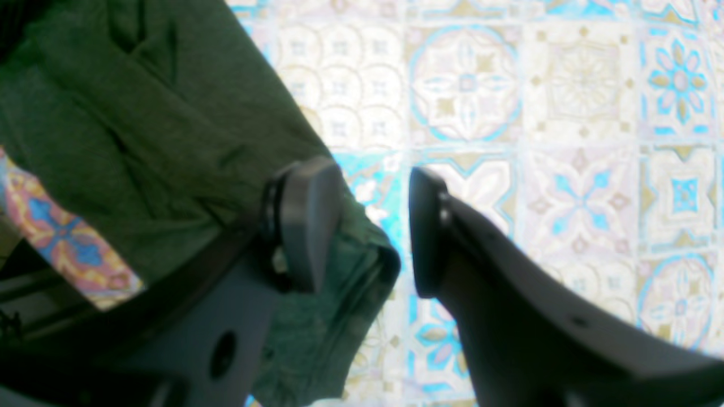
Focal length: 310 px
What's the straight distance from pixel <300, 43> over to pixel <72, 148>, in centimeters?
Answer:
Looks like 16.5 cm.
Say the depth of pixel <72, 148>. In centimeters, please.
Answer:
Estimated at 19.9 cm.
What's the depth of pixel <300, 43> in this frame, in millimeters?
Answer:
It's roughly 217 mm from the lens.
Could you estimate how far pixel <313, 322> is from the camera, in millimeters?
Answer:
Approximately 215 mm.
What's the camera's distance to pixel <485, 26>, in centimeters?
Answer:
Around 22.9 cm.
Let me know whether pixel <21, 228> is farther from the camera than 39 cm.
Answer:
nope
